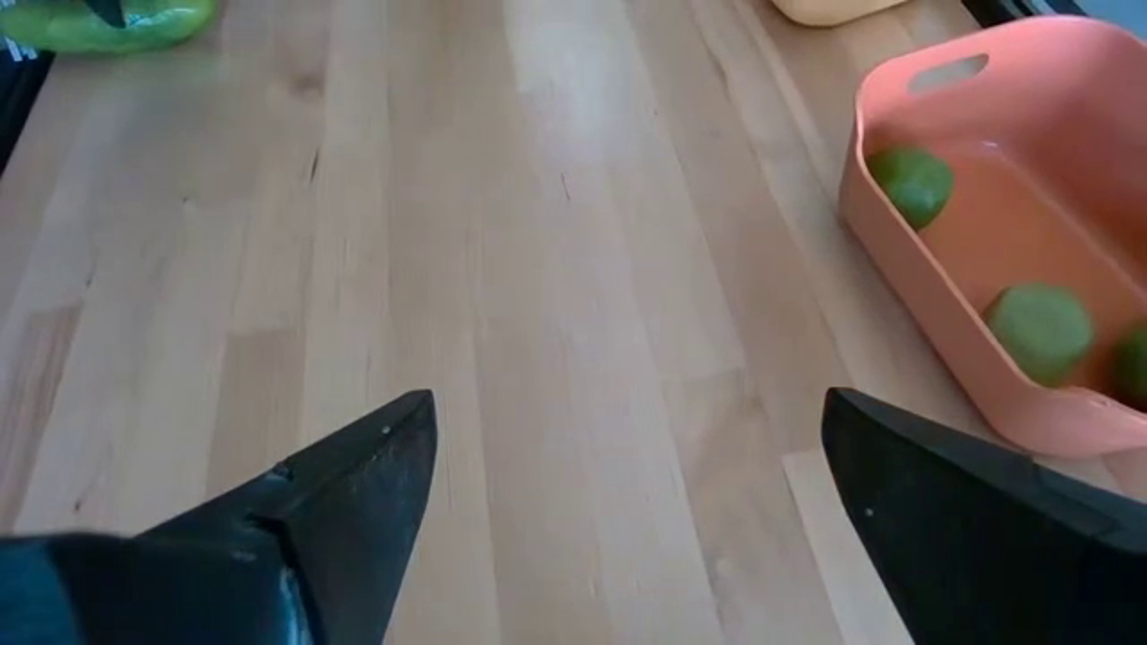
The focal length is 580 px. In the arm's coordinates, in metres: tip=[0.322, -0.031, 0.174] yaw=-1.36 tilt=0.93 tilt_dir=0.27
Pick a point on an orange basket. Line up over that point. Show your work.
Orange basket: pixel (1033, 126)
Spot straight below the gripper: (629, 574)
Offset right in the picture ~ 0.242 m
Offset up in the picture ~ 0.225 m
Picture right, in the arm's axes = (cos(yaw), sin(yaw)) = (cos(-1.36), sin(-1.36)) = (0.209, -0.978)
Picture up, in the arm's axes = (-sin(yaw), cos(yaw)) = (0.978, 0.209)
Move = offset right * picture right + offset up * picture up = 0.242 * (0.209, -0.978) + 0.225 * (0.978, 0.209) = (0.271, -0.190) m
Goal = tip + move = (0.322, -0.031) + (0.271, -0.190) = (0.593, -0.221) m
Length of the move = sqrt(0.271**2 + (-0.190)**2) = 0.331 m
Lined up to begin with (within 0.02 m)? 0.331 >= 0.02, so no
